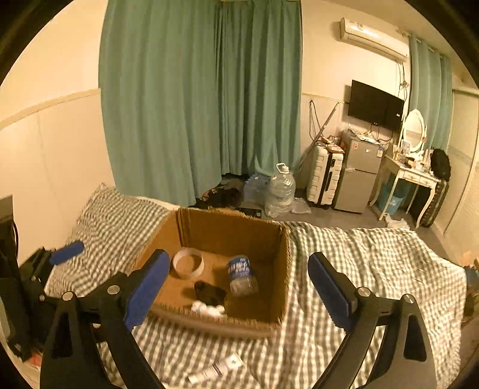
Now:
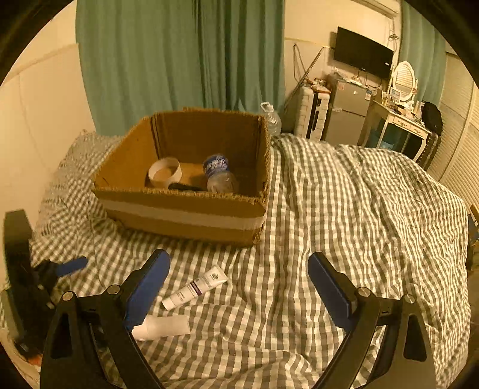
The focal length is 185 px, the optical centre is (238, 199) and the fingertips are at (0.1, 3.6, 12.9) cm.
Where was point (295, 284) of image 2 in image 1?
[297, 370]
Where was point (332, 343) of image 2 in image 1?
out of view
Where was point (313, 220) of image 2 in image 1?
[318, 316]
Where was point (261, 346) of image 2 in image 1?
out of view
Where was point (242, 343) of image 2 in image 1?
out of view
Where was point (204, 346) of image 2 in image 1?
out of view
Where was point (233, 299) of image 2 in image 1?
[246, 378]
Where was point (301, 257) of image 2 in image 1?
[304, 350]
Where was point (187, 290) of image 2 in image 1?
[210, 370]
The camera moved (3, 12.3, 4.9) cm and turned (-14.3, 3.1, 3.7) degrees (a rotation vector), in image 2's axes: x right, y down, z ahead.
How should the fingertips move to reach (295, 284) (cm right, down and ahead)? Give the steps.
Same point in image 1: (297, 370)
Lens distortion: too large to triangulate
Estimated depth ≈ 25.0 cm
Right of the camera ≈ 8.7 cm
Down from the camera ≈ 13.0 cm
From the fingertips = (right, down, depth) - fingertips = (8.7, 13.0, 25.0) - (0.1, 3.6, 12.9) = (8.6, 9.4, 12.1) cm
Would the fingertips close on that exact spot? no
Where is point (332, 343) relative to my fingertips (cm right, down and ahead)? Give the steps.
Same point in image 1: out of view, so can't triangulate
Estimated depth ≈ 18.2 cm
Right of the camera ≈ 13.9 cm
Down from the camera ≈ 21.3 cm
From the fingertips = (right, down, depth) - fingertips = (13.9, 21.3, 18.2) - (0.1, 3.6, 12.9) = (13.8, 17.7, 5.3) cm
Would the fingertips close on that exact spot? no
